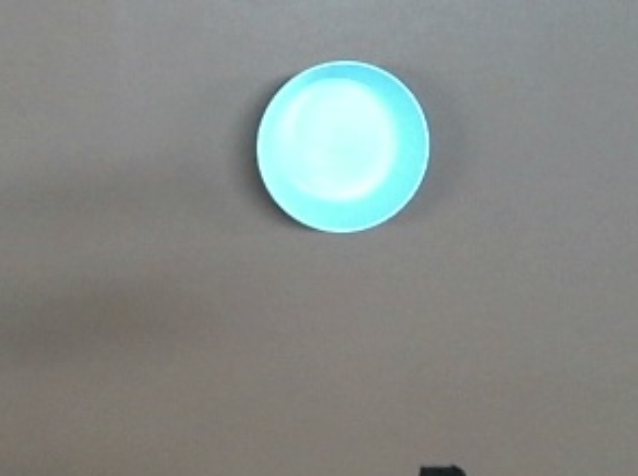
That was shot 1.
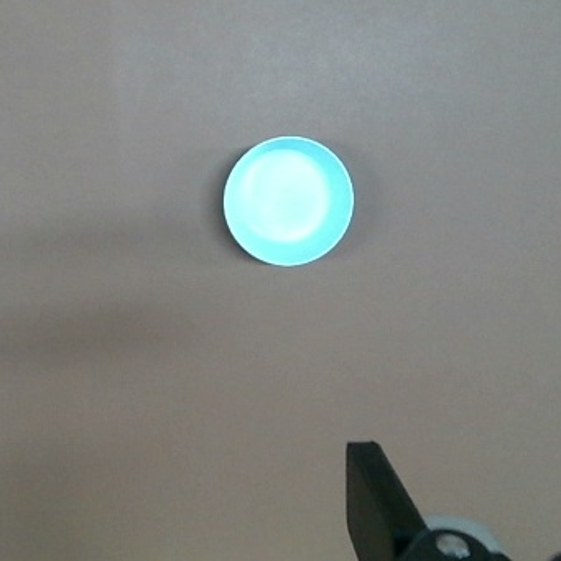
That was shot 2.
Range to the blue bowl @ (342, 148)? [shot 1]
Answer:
approx. 62.4 cm
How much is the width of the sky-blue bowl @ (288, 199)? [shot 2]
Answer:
approx. 12.6 cm
